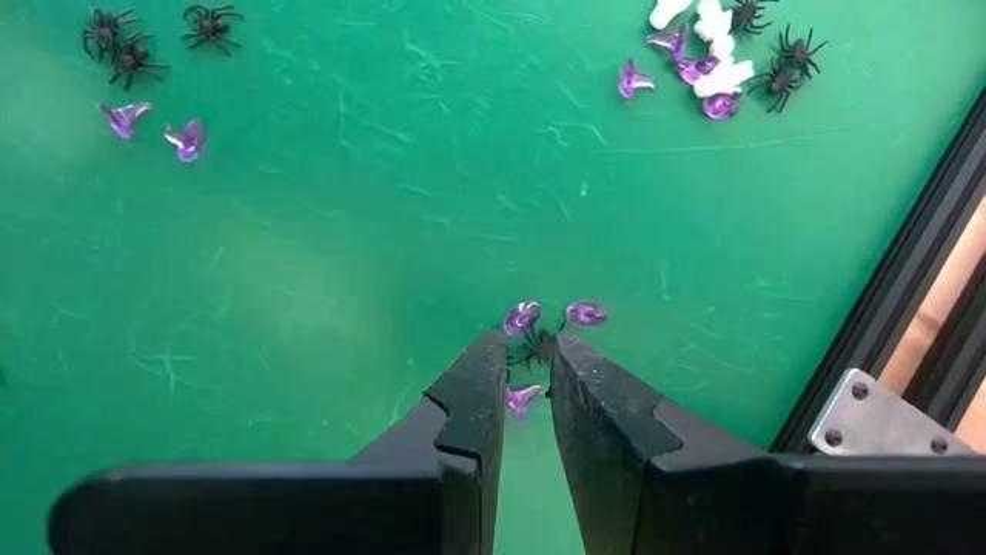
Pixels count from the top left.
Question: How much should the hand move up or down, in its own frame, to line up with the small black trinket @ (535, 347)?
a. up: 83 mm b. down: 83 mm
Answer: b

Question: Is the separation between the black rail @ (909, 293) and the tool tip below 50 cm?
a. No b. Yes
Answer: b

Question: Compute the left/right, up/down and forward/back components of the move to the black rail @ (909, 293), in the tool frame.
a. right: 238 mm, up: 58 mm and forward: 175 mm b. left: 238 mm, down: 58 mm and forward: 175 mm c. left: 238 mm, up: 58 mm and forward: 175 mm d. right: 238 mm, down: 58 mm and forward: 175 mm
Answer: d

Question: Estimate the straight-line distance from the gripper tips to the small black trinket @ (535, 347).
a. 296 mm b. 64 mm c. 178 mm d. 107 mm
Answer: c

